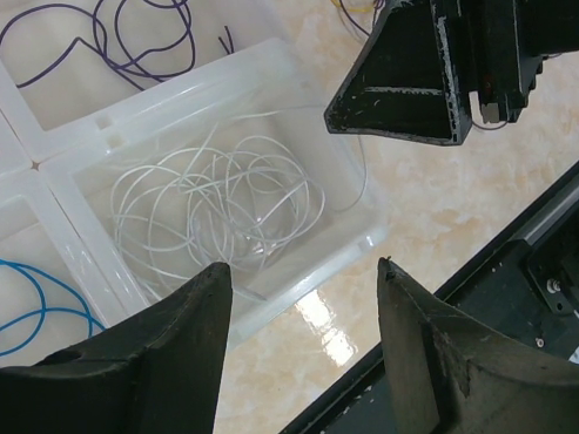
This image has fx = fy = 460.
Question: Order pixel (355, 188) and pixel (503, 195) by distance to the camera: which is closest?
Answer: pixel (355, 188)

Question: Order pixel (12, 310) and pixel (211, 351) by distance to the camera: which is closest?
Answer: pixel (211, 351)

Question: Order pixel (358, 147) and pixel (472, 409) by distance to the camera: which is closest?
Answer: pixel (472, 409)

